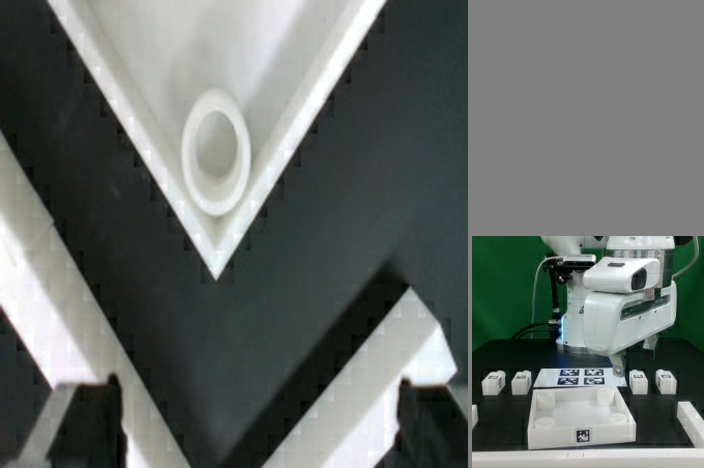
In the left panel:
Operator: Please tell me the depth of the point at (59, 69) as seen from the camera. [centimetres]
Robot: I'd say 17.0 cm.
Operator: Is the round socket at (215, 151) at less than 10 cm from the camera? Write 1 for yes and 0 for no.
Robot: 0
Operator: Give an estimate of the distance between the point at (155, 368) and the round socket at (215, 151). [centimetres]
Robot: Best guess: 8.4 cm.
